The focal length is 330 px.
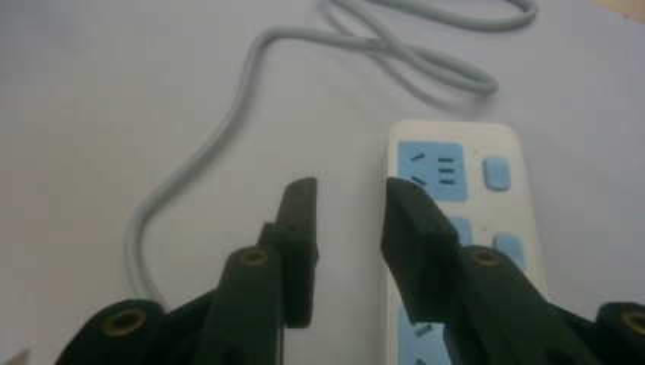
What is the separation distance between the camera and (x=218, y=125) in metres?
0.224

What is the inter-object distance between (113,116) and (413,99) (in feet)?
0.685

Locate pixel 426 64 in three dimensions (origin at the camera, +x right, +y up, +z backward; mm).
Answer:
(71, 80, -225)

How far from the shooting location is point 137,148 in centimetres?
21.9

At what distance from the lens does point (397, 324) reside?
0.465 ft

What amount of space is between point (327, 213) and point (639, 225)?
0.572 feet

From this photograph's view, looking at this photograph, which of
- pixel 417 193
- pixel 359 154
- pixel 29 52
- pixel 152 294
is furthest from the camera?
pixel 29 52

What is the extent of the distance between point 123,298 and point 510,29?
31.6cm

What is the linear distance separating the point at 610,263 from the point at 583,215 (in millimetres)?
28

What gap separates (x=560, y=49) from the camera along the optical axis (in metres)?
0.237

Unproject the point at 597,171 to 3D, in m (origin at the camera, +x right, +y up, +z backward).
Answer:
(0.166, 0.007, -0.198)

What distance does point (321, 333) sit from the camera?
169 millimetres

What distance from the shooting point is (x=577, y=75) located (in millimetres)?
228

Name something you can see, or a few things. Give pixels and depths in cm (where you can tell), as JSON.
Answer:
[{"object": "cable", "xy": [225, 126]}, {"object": "strip", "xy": [457, 137], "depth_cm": 17.9}]

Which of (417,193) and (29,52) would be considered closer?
(417,193)

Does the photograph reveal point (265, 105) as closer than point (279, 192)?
No

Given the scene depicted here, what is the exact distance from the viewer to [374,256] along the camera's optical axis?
184 millimetres

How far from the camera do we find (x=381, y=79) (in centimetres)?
23.3
